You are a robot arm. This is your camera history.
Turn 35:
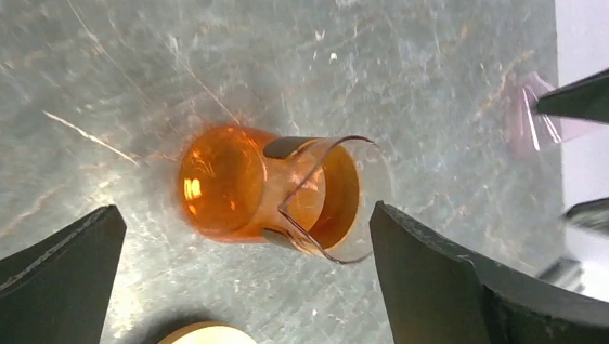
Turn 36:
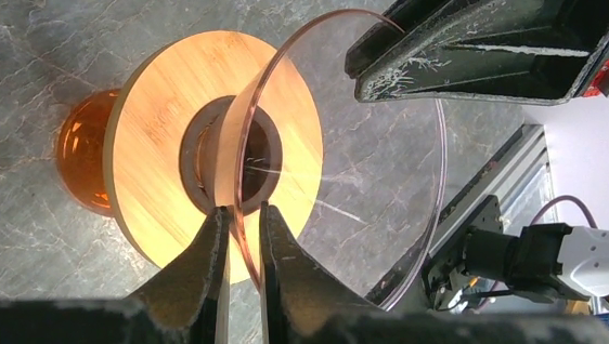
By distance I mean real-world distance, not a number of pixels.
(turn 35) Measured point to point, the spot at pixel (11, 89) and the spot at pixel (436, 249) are 26 cm apart.
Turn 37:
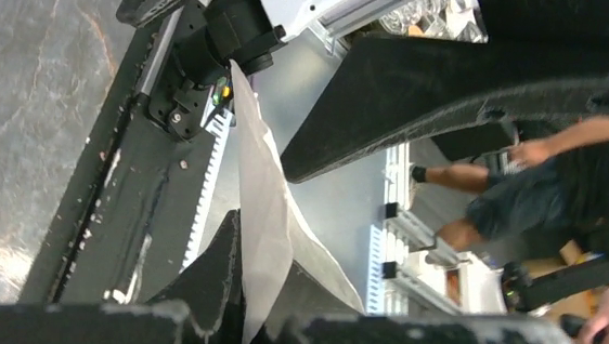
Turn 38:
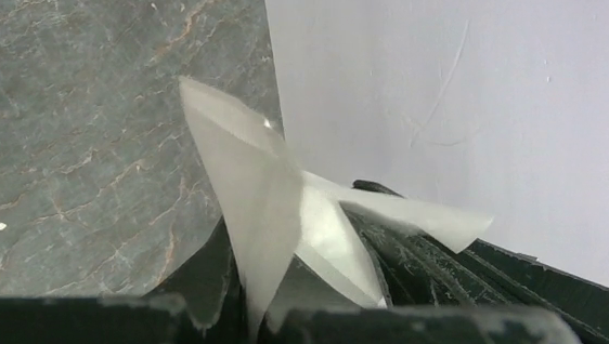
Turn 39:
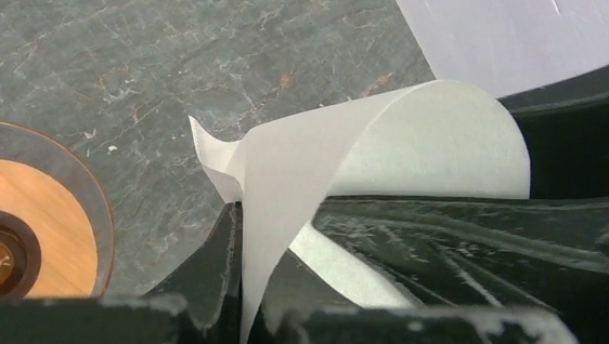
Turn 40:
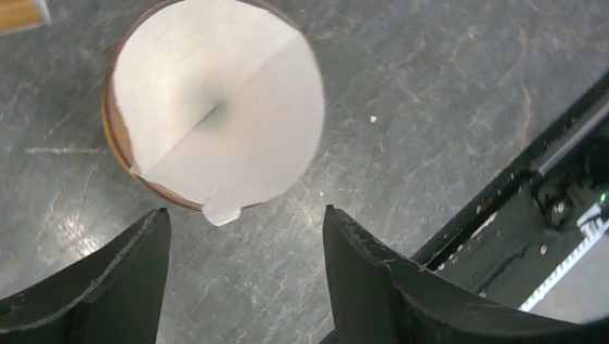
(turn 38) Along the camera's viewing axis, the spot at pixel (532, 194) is 68 cm out.
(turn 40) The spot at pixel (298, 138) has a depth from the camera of 25 cm.
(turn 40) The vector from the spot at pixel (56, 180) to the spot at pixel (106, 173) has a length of 4 cm.
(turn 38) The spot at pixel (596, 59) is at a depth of 59 cm.
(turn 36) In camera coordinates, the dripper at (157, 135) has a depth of 19 cm.
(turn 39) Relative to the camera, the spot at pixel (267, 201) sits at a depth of 12 cm.
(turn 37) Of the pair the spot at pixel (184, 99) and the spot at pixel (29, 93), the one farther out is the spot at pixel (184, 99).
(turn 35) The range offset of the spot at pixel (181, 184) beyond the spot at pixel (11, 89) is 8 cm.
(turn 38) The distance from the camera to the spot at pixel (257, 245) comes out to 11 cm.
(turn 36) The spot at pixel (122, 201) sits 18 cm from the camera.
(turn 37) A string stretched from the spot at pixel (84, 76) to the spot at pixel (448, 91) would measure 40 cm.
